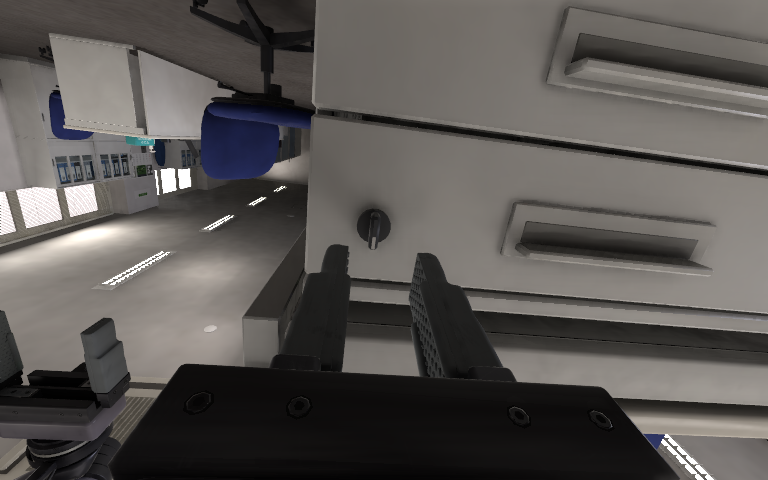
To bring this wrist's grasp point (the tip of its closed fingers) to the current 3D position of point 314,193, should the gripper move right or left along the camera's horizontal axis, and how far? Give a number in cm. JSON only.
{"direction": "left", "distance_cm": 4.2}

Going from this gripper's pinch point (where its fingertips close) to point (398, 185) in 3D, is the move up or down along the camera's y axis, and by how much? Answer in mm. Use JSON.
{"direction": "up", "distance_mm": 52}

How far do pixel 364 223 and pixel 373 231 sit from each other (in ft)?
0.055

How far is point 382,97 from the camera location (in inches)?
6.71

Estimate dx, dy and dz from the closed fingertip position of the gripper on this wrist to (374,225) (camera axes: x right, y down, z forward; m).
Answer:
(-0.004, -0.025, 0.019)

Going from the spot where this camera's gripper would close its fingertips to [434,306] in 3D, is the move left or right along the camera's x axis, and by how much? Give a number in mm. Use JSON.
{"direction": "right", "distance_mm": 21}

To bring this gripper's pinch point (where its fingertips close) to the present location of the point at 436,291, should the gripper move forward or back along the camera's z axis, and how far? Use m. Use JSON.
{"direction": "back", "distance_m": 0.036}

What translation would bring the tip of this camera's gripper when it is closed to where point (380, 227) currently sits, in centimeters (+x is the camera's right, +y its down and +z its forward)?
(0.0, -2.5, 3.7)

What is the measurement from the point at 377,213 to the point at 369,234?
0.014 meters

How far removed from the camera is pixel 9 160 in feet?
13.386

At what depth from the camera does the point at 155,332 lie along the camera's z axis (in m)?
3.000

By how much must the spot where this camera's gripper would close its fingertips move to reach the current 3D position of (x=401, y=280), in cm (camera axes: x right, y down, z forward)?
(1.4, 1.2, 5.6)

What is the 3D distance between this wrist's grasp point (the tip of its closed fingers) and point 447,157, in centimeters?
8.6

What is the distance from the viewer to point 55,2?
1.553 m

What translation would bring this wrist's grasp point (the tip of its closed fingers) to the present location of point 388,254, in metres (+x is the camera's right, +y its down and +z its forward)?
(0.005, -0.007, 0.049)

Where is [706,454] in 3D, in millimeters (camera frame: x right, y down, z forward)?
(2685, 1786, 2443)

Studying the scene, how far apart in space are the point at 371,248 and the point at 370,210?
0.085ft

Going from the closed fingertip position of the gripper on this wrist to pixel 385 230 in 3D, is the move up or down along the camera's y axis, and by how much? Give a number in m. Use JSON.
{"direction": "up", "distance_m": 0.023}

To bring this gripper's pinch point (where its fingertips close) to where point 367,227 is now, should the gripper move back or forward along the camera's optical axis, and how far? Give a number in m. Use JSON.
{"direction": "forward", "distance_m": 0.036}

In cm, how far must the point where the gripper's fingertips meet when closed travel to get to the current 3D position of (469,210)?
8.1
